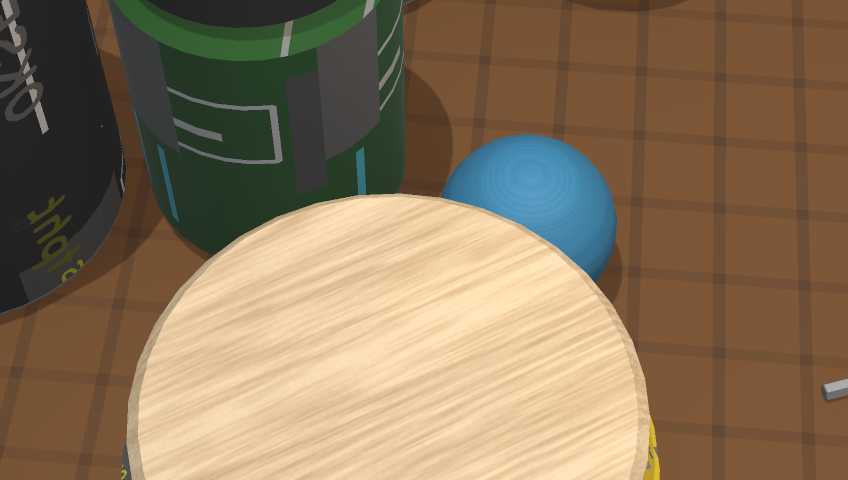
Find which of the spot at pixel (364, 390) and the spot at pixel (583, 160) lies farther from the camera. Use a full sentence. Comparing how far the spot at pixel (364, 390) and the spot at pixel (583, 160) are from the camera, the farther is the spot at pixel (583, 160).
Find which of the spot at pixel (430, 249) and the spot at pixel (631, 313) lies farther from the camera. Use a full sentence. Comparing how far the spot at pixel (430, 249) and the spot at pixel (631, 313) are from the camera, the farther is the spot at pixel (631, 313).
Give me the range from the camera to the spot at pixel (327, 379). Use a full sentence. The spot at pixel (327, 379) is at a depth of 271 mm.
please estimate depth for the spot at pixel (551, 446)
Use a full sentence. Relative to the camera, the spot at pixel (551, 446) sits at a depth of 265 mm.
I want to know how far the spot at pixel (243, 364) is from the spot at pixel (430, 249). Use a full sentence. The vector from the spot at pixel (243, 364) to the spot at pixel (430, 249) has a length of 36 mm.
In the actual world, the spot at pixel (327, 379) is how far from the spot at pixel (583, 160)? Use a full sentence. The spot at pixel (583, 160) lies at a distance from the spot at pixel (327, 379) of about 127 mm.
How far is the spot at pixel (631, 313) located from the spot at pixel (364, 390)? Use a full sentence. The distance of the spot at pixel (631, 313) from the spot at pixel (364, 390) is about 142 mm.
